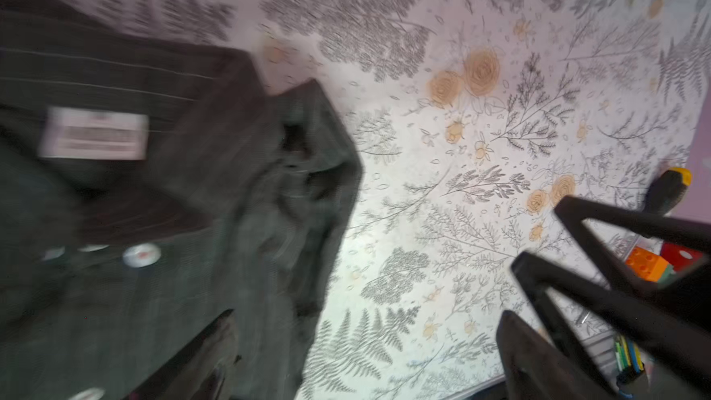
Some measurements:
Query: Would the gripper have to move left or right to meet the white neck label at 94,133?
Result: left
Query: How far in front of the end effector tip, along its axis, is the white neck label at 94,133? Report lengths in mm.
Result: 62
